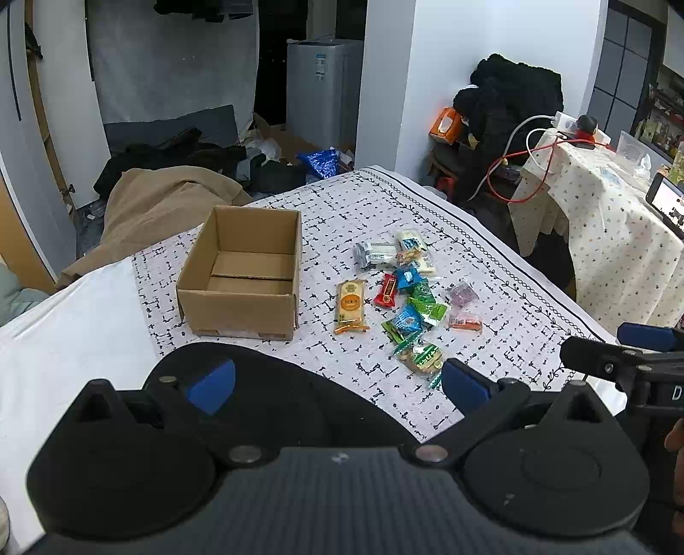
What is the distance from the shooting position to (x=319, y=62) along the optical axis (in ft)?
4.35

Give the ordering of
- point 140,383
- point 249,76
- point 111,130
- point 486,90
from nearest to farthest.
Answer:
1. point 140,383
2. point 486,90
3. point 111,130
4. point 249,76

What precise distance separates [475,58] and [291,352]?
1.37m

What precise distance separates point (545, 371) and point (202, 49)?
221.6 cm

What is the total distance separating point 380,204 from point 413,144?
0.60 metres

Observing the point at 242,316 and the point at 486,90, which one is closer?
the point at 242,316

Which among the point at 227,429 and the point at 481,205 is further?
the point at 481,205

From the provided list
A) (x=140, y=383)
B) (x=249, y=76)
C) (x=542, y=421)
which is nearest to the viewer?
(x=542, y=421)

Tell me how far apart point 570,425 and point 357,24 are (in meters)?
2.06

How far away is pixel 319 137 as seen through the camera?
5.329ft

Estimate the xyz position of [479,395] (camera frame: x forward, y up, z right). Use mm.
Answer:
(96, -38, 48)

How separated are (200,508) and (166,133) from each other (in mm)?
2104

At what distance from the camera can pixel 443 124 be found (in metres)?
1.11

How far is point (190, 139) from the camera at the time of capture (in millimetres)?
1609

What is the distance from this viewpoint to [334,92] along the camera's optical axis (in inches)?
55.10

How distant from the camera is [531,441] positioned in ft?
0.18

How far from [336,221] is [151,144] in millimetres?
1578

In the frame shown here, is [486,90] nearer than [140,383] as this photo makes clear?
No

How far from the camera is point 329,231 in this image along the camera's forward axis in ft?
2.12

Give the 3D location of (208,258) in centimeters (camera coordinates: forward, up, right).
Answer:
(50.3, 4.1, -21.7)

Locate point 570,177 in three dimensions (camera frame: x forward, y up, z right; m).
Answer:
(0.494, 0.216, 0.474)

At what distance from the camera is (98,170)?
54.79 inches

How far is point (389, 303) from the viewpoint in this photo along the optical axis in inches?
19.89
